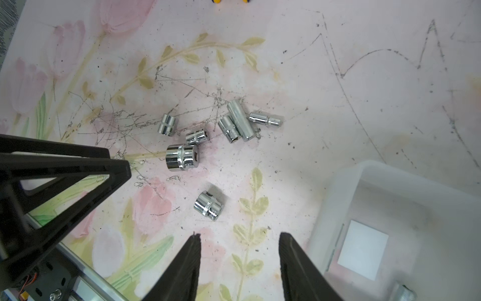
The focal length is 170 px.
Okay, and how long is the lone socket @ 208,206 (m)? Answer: 0.031 m
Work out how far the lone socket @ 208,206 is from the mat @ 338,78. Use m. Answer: 0.203 m
